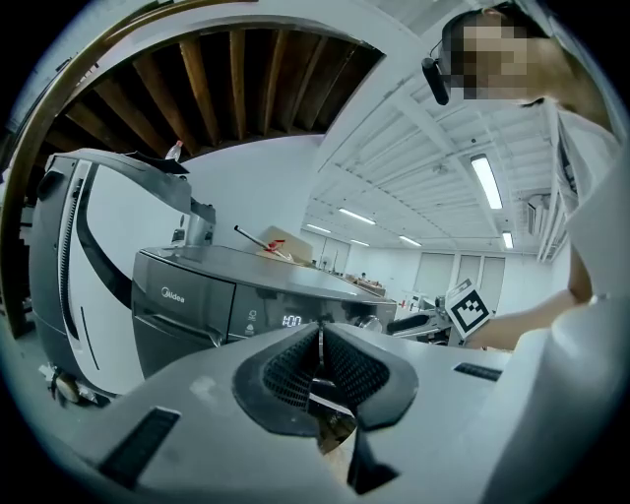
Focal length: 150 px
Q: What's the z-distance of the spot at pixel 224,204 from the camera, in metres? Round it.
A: 1.35 metres
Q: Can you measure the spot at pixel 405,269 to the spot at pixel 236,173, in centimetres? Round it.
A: 547 centimetres
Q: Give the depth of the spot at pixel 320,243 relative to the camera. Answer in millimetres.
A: 5666 millimetres
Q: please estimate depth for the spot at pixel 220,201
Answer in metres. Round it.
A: 1.32 metres
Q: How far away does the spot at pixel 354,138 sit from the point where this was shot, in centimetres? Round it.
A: 165 centimetres
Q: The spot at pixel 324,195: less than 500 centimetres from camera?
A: Yes
